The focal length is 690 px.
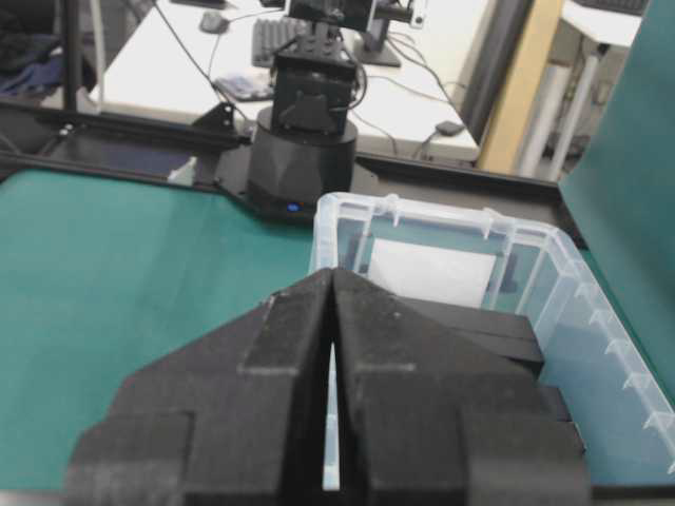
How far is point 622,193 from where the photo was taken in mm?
619

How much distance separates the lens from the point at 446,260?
48.4 centimetres

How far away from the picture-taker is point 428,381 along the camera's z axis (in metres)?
0.090

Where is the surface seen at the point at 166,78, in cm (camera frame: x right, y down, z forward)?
(-24.5, -27.2, 100.4)

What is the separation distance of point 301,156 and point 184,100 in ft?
1.385

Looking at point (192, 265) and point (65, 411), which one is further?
point (192, 265)

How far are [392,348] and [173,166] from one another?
0.644 m

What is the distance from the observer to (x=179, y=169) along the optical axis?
0.690 m

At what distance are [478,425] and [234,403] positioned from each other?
0.029 meters

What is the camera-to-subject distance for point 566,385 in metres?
0.430

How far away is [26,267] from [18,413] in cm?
15.2

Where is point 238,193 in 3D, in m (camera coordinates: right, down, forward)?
(-0.087, -0.065, 0.637)

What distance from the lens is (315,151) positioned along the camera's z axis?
57.9cm

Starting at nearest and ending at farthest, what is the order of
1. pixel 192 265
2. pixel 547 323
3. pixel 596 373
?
pixel 596 373 < pixel 547 323 < pixel 192 265

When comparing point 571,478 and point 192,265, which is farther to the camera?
point 192,265

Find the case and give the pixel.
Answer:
[443, 211]

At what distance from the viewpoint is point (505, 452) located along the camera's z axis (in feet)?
0.254

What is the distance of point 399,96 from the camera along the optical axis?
1148 mm
